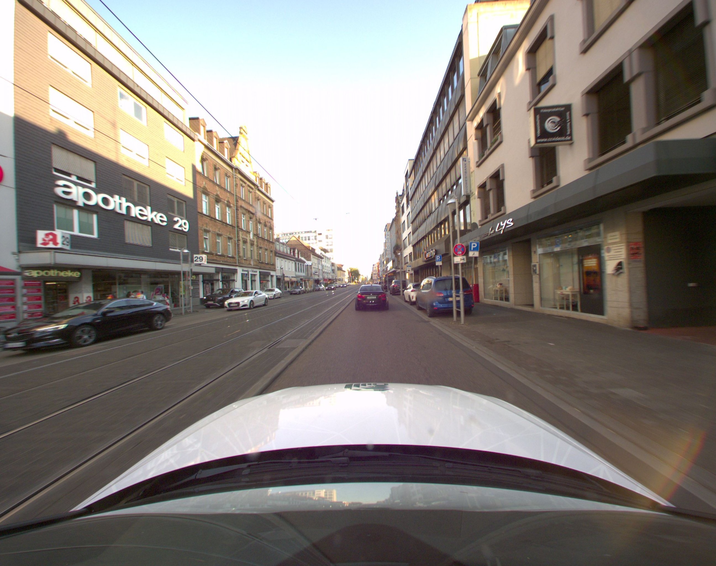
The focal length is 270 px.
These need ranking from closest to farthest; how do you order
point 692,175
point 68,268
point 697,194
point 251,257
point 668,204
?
point 692,175
point 697,194
point 668,204
point 68,268
point 251,257

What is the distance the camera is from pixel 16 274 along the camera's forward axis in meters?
11.2

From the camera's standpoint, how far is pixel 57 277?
14.2 metres

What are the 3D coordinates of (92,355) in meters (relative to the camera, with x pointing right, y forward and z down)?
(-6.59, 6.52, 1.78)

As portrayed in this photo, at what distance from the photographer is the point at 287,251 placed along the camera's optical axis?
57.1 metres

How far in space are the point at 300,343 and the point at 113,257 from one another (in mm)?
15923

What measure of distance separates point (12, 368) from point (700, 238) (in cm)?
1626

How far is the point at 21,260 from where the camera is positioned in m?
12.6

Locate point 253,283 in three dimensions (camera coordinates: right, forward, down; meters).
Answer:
(-15.91, 38.82, 0.33)

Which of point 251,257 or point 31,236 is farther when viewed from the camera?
point 251,257

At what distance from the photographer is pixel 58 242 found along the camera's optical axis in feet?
43.4

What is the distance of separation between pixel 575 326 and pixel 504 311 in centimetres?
380

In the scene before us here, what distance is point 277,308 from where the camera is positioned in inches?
703

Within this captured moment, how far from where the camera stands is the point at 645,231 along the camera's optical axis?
685cm

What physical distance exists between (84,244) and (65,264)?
3.07 m

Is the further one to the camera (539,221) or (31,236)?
(31,236)

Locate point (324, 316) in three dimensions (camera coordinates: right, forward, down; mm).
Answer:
(-1778, 12254, 1572)

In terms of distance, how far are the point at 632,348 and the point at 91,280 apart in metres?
23.9

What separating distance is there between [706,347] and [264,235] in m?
44.6

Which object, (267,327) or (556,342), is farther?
(267,327)

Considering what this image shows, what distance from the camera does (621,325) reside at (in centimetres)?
707

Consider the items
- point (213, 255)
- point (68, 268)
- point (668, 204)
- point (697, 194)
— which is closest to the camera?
point (697, 194)

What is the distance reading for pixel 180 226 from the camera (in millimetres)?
23505
